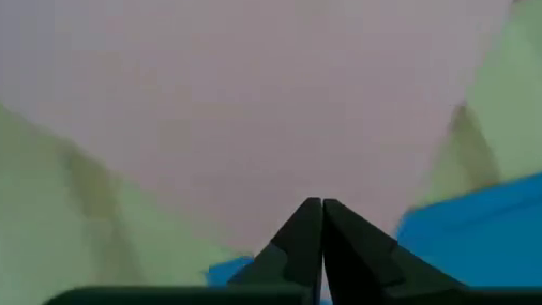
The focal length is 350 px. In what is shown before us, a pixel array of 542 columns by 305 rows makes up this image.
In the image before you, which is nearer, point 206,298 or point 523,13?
point 206,298

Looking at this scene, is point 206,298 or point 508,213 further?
point 508,213

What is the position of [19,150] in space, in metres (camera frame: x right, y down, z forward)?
(-0.105, -0.001, 0.151)

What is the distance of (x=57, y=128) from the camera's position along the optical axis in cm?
15.3

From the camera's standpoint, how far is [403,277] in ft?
0.192

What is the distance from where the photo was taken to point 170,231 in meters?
0.145

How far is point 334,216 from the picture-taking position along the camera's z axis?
0.287 feet

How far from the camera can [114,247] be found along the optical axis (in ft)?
0.473

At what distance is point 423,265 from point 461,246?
0.100m

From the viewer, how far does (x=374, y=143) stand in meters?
0.152

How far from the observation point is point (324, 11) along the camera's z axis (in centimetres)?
16.3

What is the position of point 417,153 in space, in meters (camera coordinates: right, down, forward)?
(0.065, 0.000, 0.152)

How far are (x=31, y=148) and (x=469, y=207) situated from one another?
0.190 metres

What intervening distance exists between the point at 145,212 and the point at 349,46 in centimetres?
11.6

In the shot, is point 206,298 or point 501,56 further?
point 501,56

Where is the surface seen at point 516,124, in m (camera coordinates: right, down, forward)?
(0.115, -0.013, 0.155)

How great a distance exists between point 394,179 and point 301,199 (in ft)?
0.138

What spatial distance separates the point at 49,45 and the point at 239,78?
0.278ft

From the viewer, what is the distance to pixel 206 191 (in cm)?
14.8

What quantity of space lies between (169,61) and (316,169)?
8.1cm

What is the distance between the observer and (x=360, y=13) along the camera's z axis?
163mm
